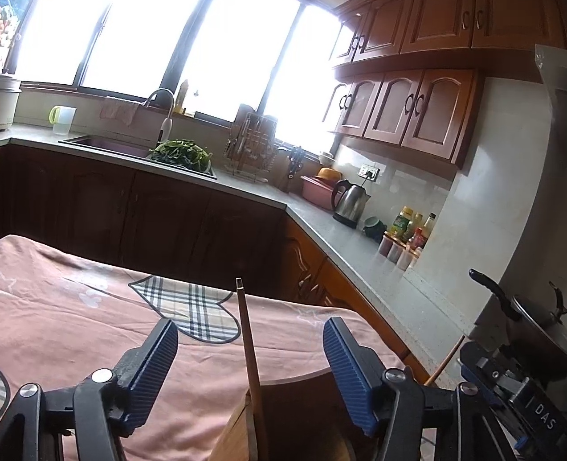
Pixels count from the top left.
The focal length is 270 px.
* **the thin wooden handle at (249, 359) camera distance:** 0.5 ft
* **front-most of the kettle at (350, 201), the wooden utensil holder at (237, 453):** The wooden utensil holder
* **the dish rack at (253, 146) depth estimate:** 5.1 ft
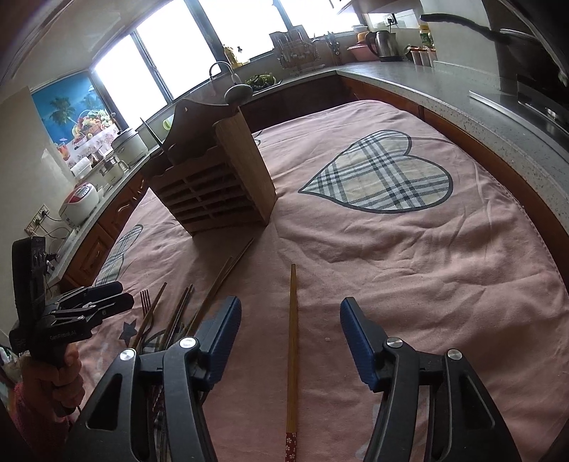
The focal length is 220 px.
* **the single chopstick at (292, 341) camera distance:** 0.5 ft
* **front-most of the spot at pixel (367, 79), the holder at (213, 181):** The holder at (213, 181)
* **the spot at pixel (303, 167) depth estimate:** 1.1 ft
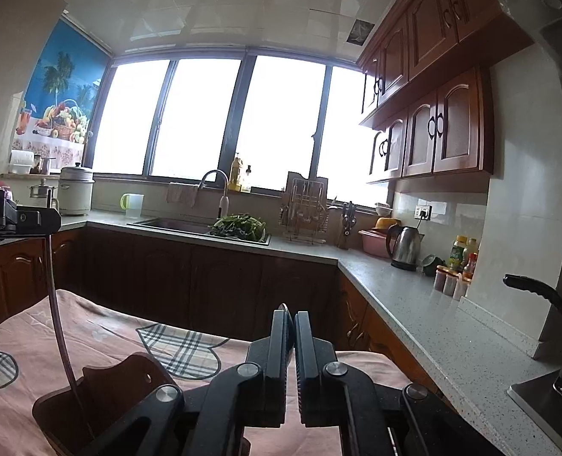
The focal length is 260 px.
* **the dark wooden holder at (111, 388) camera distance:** 0.4 ft
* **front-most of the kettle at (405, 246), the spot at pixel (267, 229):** The kettle at (405, 246)
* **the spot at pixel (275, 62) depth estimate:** 6.2 ft
